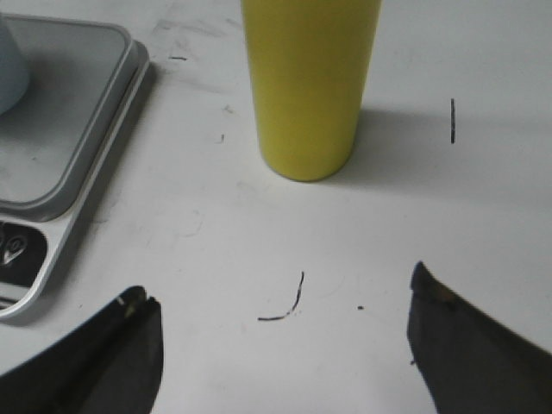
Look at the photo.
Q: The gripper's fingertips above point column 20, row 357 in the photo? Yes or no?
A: Yes.
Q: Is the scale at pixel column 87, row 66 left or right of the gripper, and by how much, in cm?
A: 12.7 centimetres to the left.
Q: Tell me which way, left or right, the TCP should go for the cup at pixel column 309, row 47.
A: Right.
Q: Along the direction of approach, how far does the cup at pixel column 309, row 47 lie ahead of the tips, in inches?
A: 3.6 inches.
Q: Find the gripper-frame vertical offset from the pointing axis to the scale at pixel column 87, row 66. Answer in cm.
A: 5.2 centimetres up.
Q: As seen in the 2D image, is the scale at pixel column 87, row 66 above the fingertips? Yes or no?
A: Yes.
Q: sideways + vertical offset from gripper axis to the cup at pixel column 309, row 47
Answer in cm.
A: 1.1 centimetres to the right, 6.7 centimetres up.
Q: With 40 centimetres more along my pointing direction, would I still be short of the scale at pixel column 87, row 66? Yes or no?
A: No.
